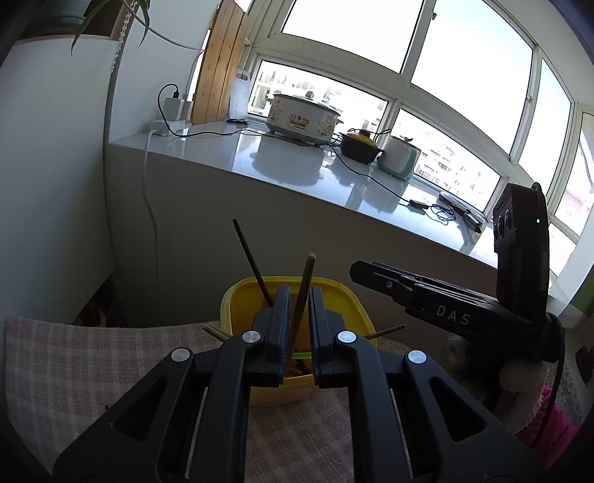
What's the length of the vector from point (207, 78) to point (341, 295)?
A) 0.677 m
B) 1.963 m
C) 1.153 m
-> A
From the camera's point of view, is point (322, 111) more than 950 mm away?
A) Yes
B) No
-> B
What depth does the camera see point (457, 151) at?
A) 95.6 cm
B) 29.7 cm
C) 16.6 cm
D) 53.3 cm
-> A
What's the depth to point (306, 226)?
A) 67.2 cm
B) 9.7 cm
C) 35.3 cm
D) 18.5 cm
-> C
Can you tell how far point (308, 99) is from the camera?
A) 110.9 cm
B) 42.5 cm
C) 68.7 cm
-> C
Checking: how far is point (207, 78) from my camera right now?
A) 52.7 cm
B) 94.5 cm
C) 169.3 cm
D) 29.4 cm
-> A
